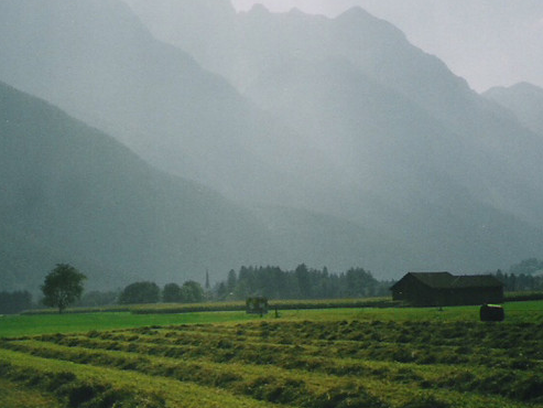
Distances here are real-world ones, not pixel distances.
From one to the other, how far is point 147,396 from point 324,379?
8289 millimetres

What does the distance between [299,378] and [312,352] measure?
13463 millimetres

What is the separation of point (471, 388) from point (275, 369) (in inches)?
478

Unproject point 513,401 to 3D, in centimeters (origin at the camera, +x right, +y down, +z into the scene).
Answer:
(823, 665, 2385)

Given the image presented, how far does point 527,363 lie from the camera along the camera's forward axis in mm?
32257

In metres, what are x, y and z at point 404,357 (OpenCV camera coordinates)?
(7.25, 8.30, 37.87)

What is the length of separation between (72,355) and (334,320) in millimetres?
29504

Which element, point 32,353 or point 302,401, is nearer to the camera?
point 302,401

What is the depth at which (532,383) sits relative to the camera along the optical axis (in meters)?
24.8

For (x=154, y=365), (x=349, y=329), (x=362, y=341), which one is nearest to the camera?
(x=154, y=365)

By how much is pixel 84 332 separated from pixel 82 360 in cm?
3354

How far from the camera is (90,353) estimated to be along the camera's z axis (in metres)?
50.0

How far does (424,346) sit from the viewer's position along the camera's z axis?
137 feet

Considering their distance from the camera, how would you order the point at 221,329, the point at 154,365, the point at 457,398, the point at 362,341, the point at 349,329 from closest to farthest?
1. the point at 457,398
2. the point at 154,365
3. the point at 362,341
4. the point at 349,329
5. the point at 221,329

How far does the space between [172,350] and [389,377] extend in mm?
23646

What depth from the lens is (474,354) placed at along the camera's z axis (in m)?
36.7

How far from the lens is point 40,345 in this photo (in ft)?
198

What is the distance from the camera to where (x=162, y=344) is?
55.6 metres

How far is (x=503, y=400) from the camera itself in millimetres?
23996

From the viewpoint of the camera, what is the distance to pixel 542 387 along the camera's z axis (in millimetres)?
24519

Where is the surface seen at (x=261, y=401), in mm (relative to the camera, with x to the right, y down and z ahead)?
(-423, 7646, 26999)

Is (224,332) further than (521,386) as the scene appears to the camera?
Yes

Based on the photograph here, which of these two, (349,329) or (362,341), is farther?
(349,329)
